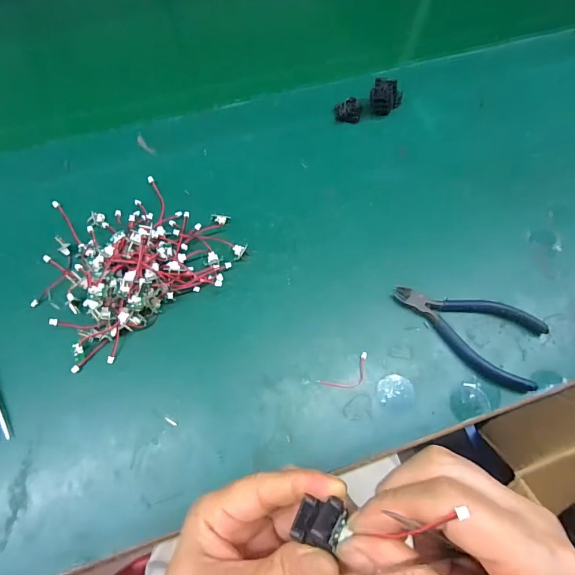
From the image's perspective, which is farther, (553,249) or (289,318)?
(553,249)

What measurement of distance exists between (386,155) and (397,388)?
225mm

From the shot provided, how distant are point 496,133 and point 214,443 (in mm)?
395

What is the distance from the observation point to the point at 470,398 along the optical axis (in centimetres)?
28.2

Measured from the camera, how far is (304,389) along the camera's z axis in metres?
0.280

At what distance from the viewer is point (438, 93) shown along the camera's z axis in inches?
16.15

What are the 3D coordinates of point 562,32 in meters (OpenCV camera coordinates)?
(0.336, -0.313, 0.464)

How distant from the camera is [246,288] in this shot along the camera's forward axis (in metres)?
0.312

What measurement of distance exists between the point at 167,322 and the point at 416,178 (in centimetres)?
26.2

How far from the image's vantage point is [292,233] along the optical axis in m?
0.335

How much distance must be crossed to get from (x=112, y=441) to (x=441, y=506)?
218 millimetres

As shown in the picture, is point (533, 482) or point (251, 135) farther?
point (533, 482)

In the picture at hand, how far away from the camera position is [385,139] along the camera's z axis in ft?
1.252

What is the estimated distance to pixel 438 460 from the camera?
0.568 ft

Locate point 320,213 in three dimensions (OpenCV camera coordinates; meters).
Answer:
(0.030, -0.067, 0.344)

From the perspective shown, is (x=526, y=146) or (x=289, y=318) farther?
(x=526, y=146)

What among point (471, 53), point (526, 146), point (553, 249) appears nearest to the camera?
point (553, 249)

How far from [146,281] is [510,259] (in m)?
0.305

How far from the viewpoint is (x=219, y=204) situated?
0.343 m

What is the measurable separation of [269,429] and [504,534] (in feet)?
0.515

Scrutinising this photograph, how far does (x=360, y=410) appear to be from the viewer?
27.8 cm

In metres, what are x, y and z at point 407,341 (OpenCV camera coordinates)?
(0.094, 0.042, 0.297)

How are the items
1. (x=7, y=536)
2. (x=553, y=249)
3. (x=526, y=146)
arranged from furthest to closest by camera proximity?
(x=526, y=146) → (x=553, y=249) → (x=7, y=536)
